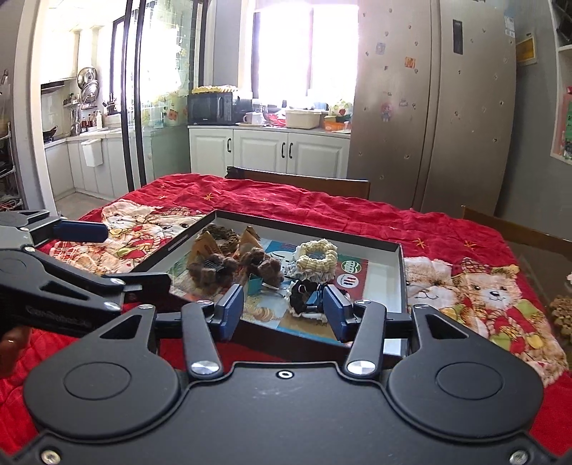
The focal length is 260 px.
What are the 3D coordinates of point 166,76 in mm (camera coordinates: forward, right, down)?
(1856, -1007, -1265)

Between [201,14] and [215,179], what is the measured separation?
7.265 feet

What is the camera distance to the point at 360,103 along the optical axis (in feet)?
4.054

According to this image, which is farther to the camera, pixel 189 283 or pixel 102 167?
pixel 102 167

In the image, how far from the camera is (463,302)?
306mm

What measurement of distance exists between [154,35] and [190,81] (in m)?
0.586

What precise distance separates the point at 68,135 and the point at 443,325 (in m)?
4.401

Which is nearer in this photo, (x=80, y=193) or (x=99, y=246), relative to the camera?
(x=99, y=246)

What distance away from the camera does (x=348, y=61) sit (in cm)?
181.8

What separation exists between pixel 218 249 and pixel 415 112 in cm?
125.1

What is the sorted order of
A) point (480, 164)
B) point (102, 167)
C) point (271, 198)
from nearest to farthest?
point (271, 198) < point (480, 164) < point (102, 167)

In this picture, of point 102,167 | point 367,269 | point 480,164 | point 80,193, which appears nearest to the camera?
point 367,269

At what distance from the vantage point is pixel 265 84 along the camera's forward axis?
7.099 ft

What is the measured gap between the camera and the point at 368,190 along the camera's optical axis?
0.725m

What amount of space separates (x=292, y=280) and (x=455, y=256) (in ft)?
1.002

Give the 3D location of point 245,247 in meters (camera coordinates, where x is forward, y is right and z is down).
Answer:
(0.361, -0.053, 0.031)

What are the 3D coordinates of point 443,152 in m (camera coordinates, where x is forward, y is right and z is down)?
(1.170, 0.825, -0.375)

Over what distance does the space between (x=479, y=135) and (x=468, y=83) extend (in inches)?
10.97

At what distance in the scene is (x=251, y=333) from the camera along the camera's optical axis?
240 millimetres

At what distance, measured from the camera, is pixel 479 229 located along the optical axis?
498 millimetres

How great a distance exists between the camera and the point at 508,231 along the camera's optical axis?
1.851ft

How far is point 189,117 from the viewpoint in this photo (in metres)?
2.053

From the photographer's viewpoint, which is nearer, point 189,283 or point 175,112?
point 189,283
